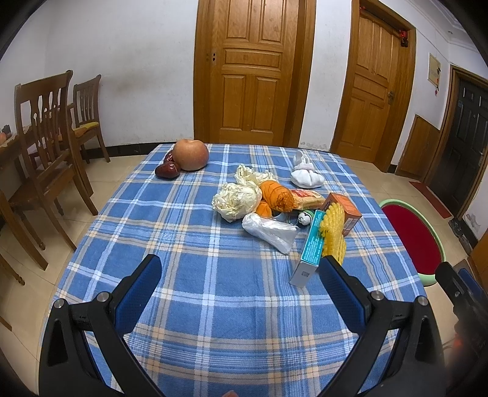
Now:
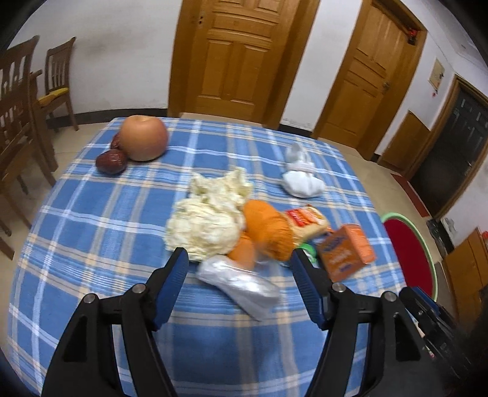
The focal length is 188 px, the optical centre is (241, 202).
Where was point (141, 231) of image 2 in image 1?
[196, 208]
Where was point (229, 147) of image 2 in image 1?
[252, 161]
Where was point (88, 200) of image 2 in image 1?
[153, 194]
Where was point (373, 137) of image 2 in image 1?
[387, 149]
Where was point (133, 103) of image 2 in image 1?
[161, 137]
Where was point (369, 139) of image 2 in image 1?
[384, 151]
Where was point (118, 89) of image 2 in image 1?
[146, 124]
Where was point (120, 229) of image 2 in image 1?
[180, 208]
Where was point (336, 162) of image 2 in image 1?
[337, 165]
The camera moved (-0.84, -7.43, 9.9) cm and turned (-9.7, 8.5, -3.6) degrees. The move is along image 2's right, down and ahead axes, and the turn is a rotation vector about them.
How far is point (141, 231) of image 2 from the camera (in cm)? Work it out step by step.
Match in image 1: (196, 208)
Lens distortion: too large to triangulate
Estimated depth ≈ 17.4 cm
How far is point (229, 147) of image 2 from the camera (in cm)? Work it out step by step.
Match in image 1: (252, 161)
Lens distortion: small
Corrected for the turn = (252, 161) rotated by (9.7, -8.5, 3.6) degrees = (228, 126)
Disparity in y = 126 - 147 = -21 px
Pixels from centre = 126 - 202 = -76 px
Depth = (focal length × move down - pixels from centre × move ahead) / disparity = (188 × (-7.43) - (-76) × 9.9) / (-21) = (-1396.84 - (-752.4)) / (-21) = -644.44 / (-21) = 30.7 cm
